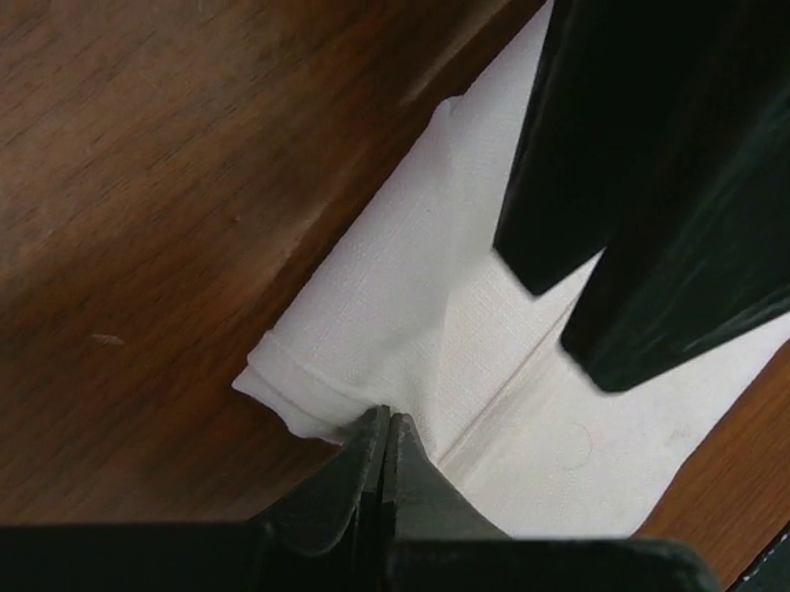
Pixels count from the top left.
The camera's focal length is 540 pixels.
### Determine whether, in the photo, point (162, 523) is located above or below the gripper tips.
below

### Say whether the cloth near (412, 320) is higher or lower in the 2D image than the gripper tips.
higher

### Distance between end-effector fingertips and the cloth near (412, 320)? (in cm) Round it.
3

